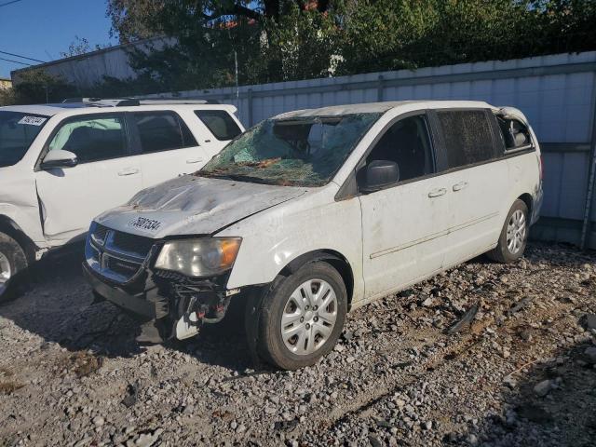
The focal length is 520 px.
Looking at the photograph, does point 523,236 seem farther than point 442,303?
Yes

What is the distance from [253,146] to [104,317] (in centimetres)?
204

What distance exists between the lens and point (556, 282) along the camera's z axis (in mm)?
5355

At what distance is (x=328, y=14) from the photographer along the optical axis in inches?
479

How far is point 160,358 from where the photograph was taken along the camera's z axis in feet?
12.7

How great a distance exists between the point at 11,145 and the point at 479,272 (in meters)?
5.05

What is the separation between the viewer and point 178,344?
161 inches

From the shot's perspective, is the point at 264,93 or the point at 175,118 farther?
the point at 264,93

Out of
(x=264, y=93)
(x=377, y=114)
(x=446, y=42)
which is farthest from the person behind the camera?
(x=264, y=93)

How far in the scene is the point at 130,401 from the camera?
333 centimetres

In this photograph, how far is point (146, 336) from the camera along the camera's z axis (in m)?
3.37

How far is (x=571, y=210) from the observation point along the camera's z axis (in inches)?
260

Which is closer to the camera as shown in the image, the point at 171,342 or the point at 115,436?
the point at 115,436

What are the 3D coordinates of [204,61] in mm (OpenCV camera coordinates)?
(-2516, -4344, 14070)

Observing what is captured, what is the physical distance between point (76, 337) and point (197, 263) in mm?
1699

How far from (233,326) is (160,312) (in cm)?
100

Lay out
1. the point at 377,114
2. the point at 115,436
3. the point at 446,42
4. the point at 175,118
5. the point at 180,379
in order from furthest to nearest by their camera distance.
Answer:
the point at 446,42 → the point at 175,118 → the point at 377,114 → the point at 180,379 → the point at 115,436

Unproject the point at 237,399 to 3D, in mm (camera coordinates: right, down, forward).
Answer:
(-382, 1118, 3332)

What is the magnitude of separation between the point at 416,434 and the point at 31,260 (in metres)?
4.10

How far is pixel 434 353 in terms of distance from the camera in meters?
3.91

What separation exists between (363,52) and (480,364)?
7.16 m

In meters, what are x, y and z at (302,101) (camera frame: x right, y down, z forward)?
(0.07, -2.17, 9.29)

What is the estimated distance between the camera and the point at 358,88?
327 inches
